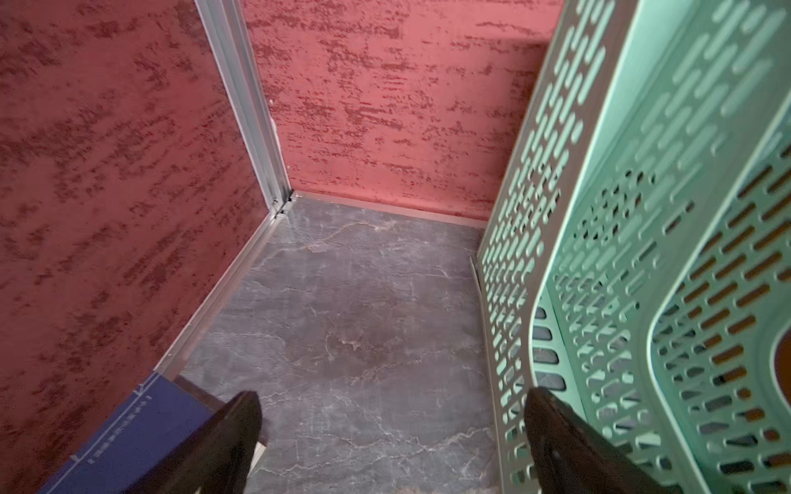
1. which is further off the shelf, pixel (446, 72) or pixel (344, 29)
pixel (344, 29)
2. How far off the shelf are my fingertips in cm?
17.6 centimeters
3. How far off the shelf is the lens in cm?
28.0 centimeters
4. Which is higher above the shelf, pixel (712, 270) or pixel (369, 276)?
pixel (712, 270)
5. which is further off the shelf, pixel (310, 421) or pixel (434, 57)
pixel (434, 57)
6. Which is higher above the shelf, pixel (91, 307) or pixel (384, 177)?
pixel (91, 307)
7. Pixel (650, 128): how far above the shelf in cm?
19.2 centimeters
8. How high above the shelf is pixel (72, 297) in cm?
7.8 centimeters
